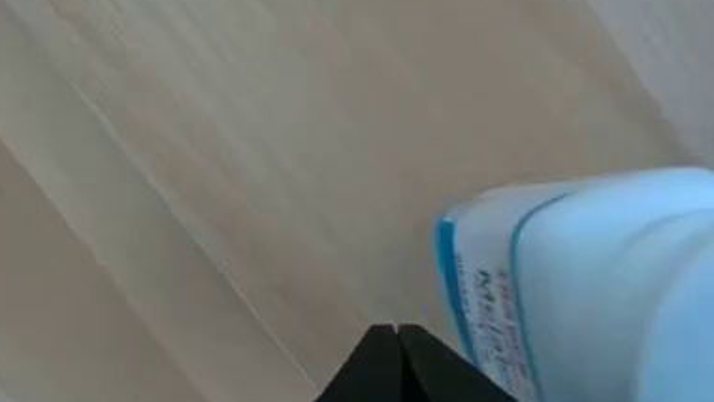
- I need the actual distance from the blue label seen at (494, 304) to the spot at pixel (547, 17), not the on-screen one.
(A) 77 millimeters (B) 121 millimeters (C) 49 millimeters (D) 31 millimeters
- (A) 77 millimeters
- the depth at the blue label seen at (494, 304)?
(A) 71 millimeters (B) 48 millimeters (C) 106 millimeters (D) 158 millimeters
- (C) 106 millimeters
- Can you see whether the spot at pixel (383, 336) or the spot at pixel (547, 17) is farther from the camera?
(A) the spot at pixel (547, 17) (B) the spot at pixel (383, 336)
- (A) the spot at pixel (547, 17)
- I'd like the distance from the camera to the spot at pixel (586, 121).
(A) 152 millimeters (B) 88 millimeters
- (A) 152 millimeters
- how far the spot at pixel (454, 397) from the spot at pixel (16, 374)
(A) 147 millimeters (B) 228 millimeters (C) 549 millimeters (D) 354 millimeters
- (A) 147 millimeters
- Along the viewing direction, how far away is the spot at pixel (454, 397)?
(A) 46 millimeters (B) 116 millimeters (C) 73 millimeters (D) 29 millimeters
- (C) 73 millimeters
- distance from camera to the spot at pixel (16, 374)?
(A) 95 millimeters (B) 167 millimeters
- (B) 167 millimeters
